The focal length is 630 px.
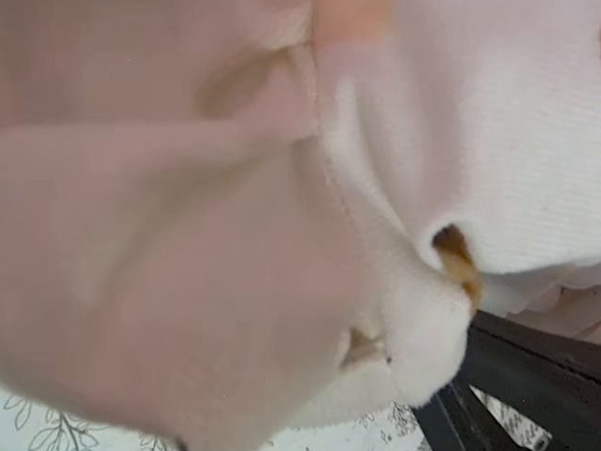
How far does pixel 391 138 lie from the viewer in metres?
0.104

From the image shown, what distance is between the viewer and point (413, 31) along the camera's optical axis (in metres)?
0.101

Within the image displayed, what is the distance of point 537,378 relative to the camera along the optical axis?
12.7cm

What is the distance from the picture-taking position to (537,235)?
0.371 feet

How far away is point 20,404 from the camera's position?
18.9 centimetres

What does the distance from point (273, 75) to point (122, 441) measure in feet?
0.482

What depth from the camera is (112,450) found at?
0.211 m

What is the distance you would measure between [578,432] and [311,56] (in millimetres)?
84

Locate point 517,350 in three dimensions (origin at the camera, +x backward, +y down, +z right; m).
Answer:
(-0.132, 0.023, 0.045)

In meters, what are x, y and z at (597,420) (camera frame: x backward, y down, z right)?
(-0.122, 0.034, 0.057)

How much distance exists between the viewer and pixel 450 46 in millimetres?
101

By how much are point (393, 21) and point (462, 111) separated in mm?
18

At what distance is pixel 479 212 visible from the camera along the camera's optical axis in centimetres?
10.6

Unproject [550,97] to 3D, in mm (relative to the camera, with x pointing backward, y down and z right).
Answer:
(-105, -21, 44)

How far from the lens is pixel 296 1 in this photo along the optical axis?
0.101 meters
